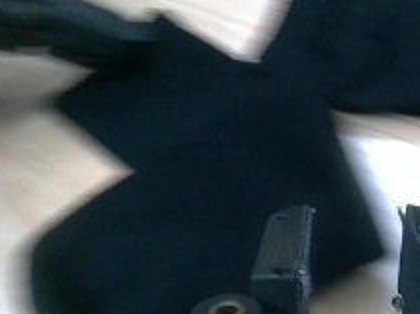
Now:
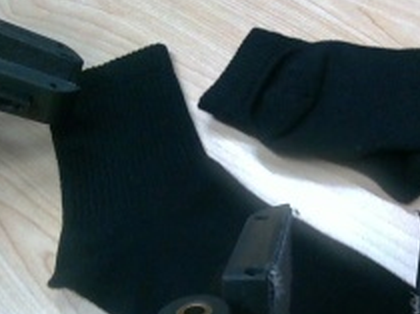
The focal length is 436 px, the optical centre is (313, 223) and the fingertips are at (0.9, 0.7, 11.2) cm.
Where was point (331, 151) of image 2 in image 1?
[415, 104]
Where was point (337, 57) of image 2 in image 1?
out of view
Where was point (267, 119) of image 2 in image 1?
[337, 70]
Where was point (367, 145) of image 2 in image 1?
out of view
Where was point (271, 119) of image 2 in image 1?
[342, 70]
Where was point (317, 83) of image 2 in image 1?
[390, 24]
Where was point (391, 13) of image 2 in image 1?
out of view
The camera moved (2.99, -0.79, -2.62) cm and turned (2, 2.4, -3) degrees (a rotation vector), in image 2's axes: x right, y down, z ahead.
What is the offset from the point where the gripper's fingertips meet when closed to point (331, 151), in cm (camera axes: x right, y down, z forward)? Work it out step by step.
Same point in image 1: (415, 104)
Lens distortion: small
With the camera's turn undone = (415, 104) rotated by (-2, -2.4, 3) degrees = (401, 126)
Shift in x = 401 − 331 = 70 px
Pixels from centre = 401 − 313 = 88 px
Depth = (focal length × move right − pixels from centre × move ahead) ÷ shift = (436 × 2.99 − 88 × (-2.62)) ÷ 70 = (1303.64 − (-230.56)) ÷ 70 = 1534.2 ÷ 70 = 21.9 cm
Right of the camera = (x − centre x) × depth ÷ focal length = (331 − 313) × 21.9 ÷ 436 = 0.9 cm
Down from the camera = (y − centre y) × depth ÷ focal length = (151 − 223) × 21.9 ÷ 436 = -3.6 cm
From the fingertips = (right, down, depth) − fingertips = (0.9, -3.6, 21.9) − (0.9, 0.7, 11.2) = (0.0, -4.3, 10.7) cm
Would closing now pinch that exact spot? no
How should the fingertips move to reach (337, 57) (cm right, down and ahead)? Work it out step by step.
Same point in image 1: out of view, so can't triangulate
Depth by eye ≈ 23.9 cm
Right of the camera = (x − centre x) × depth ÷ focal length = (337 − 313) × 23.9 ÷ 436 = 1.3 cm
Down from the camera = (y − centre y) × depth ÷ focal length = (57 − 223) × 23.9 ÷ 436 = -9.1 cm
From the fingertips = (right, down, depth) − fingertips = (1.3, -9.1, 23.9) − (0.9, 0.7, 11.2) = (0.4, -9.8, 12.7) cm
Would closing now pinch that exact spot? no
